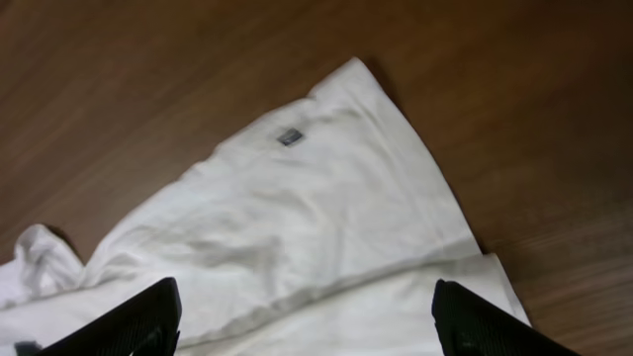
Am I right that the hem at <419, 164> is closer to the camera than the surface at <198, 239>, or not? yes
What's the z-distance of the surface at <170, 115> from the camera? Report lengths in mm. 304 mm
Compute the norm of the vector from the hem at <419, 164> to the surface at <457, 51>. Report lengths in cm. 8.1 cm
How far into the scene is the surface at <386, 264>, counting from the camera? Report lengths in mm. 243 mm
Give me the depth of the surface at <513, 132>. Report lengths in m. 0.210 m
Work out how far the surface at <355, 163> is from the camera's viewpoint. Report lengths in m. 0.247 m
